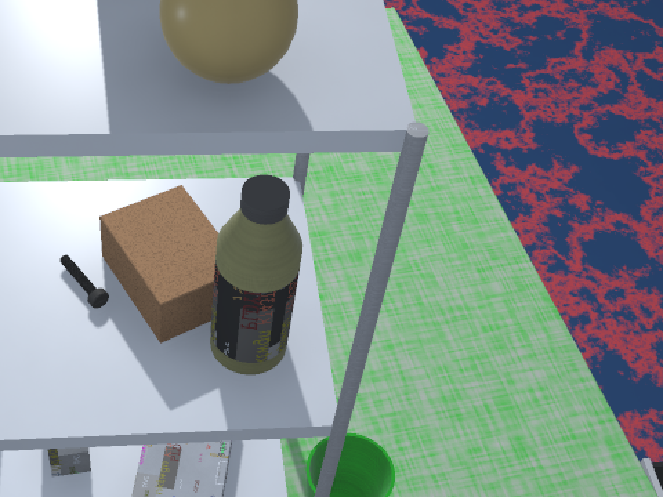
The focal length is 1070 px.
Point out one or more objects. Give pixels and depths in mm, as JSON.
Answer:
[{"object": "bolt", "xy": [83, 280], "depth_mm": 778}]

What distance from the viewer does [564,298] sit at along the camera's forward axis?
2244 mm

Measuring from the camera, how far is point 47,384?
72.8 centimetres

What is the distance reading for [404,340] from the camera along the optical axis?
116.2cm

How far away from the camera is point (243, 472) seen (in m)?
1.01
